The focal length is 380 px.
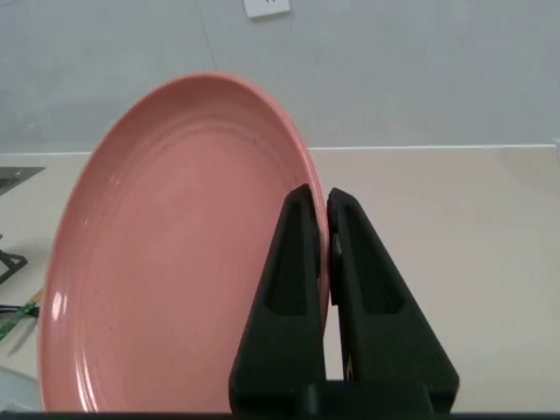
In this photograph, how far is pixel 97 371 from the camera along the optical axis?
18.0 centimetres

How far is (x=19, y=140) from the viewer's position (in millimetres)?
1188

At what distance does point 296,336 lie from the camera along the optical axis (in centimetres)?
7.3

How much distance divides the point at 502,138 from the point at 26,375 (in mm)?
786

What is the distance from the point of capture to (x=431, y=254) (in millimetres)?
482

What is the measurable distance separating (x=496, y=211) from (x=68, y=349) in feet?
1.724

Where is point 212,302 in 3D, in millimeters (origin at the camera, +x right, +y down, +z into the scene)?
(-27, 38, 156)

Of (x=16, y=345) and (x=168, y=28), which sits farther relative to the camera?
(x=168, y=28)

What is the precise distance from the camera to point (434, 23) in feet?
1.875

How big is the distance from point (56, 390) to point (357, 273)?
164 millimetres

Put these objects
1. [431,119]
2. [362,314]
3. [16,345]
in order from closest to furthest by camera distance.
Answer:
[362,314] → [16,345] → [431,119]

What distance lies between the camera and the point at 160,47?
2.525 ft

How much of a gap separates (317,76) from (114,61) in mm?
461

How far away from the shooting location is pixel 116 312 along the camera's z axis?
184mm

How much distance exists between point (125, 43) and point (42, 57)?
262 mm

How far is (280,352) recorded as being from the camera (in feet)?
0.229

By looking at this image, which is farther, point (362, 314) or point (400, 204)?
point (400, 204)

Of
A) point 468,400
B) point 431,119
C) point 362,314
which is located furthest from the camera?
point 431,119

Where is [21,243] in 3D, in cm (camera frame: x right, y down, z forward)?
(-50.8, 6.6, 76.2)

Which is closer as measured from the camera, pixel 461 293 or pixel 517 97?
pixel 461 293

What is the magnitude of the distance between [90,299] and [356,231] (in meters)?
0.150

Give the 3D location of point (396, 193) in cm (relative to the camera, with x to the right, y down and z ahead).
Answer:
(18.6, -2.7, 60.7)

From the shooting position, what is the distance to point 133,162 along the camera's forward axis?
18.7 cm
